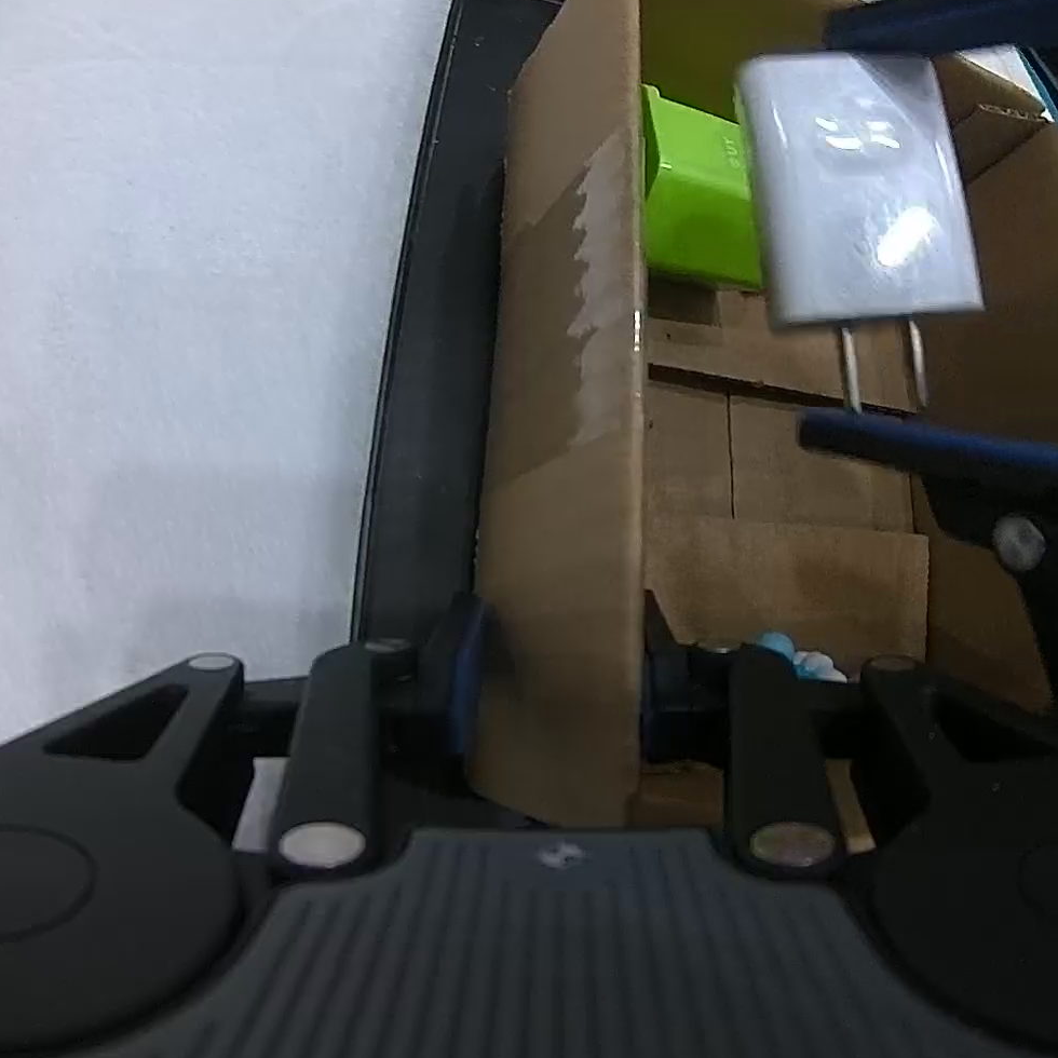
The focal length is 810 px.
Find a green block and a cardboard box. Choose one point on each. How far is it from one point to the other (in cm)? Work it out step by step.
Green block: at (702, 232), depth ~ 21.9 cm
Cardboard box: at (707, 465), depth ~ 24.3 cm
Gap in the image plane ~ 6.6 cm
Depth gap = 24.3 - 21.9 = 2.4 cm
Distance = sqrt(gap in the image plane**2 + depth gap**2) = sqrt(6.6**2 + 2.4**2) = 7.0 cm
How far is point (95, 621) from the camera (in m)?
0.185
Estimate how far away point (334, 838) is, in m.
0.061
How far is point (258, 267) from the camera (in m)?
0.226
